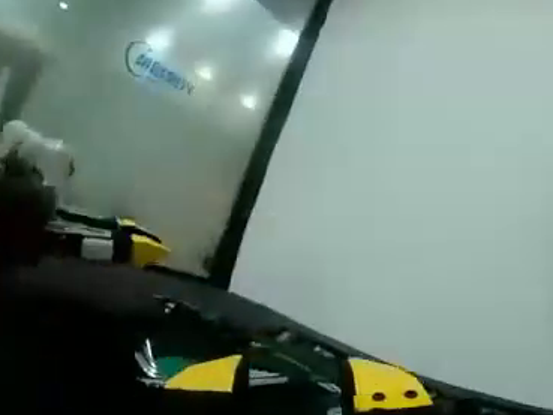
Q: Check: the point at <291, 213> nearer than 180 centimetres to camera?
A: yes
Q: Check: the point at <99, 149> nearer than 56 centimetres to camera?
A: no
Q: Check: the point at <349, 134> nearer than 40 centimetres to camera?
A: no
Q: Check: the point at <309, 167> nearer than 40 centimetres to camera?
A: no
Q: Check: the point at <286, 222> nearer than 40 centimetres to camera?
A: no
Q: Check: the point at <270, 256> nearer than 41 centimetres to camera?
A: no
Q: Could you tell me how far apart the point at <309, 167> and the point at <270, 256> really are, in centimetres? Round it.
A: 29 centimetres
Q: For this image, determine the depth of the point at <277, 39>. Answer in centimetres. Round it.
A: 107 centimetres, roughly.
